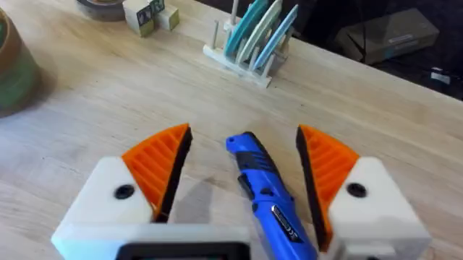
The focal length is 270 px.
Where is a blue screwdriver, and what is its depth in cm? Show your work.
Position in the image: (264, 198)
Edge pixels: (252, 207), (288, 191)
Span in the image = √((288 − 252)² + (207 − 191)²) = 39 px
Real span ≈ 5.0 cm
Distance from the camera = focal length × real span / span in the image = 270 × 5.0 / 39 = 34.6 cm
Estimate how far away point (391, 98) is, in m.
0.476
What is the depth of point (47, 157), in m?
0.352
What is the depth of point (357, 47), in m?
1.584
